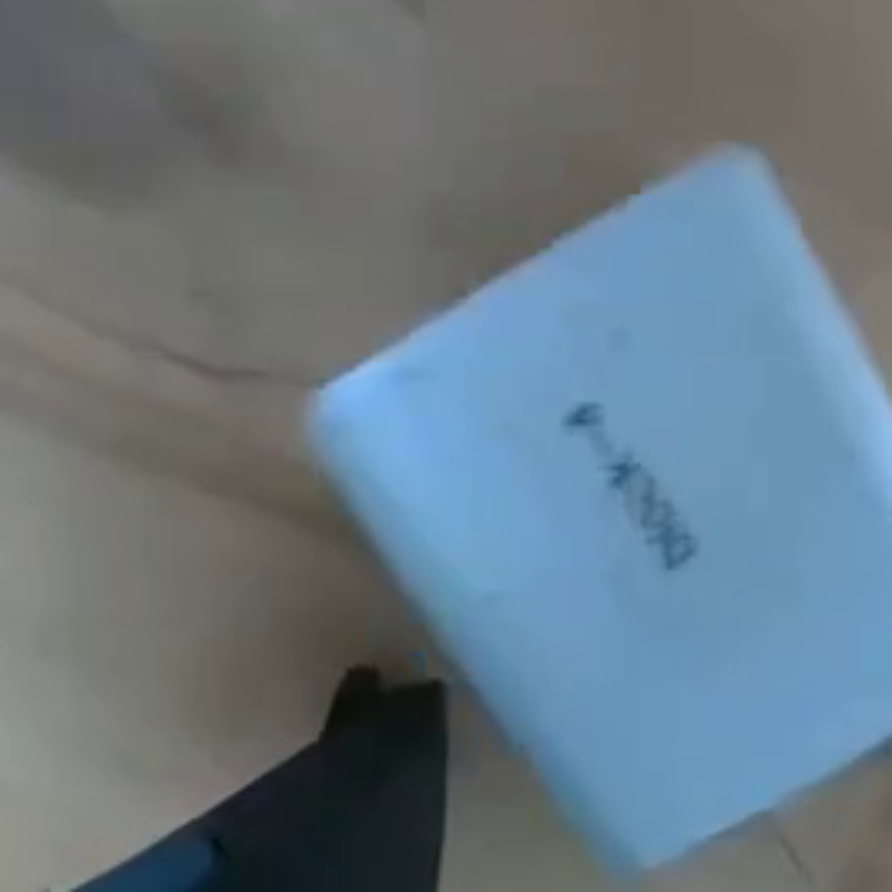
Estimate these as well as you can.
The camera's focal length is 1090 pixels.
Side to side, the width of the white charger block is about 3.8 cm.
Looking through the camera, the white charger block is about 7.8 cm away.
